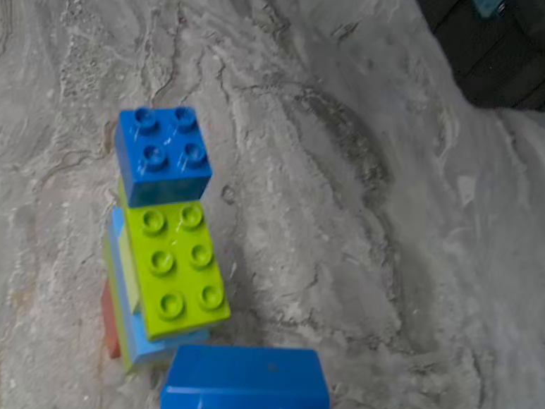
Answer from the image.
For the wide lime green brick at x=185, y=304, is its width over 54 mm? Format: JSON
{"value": false}
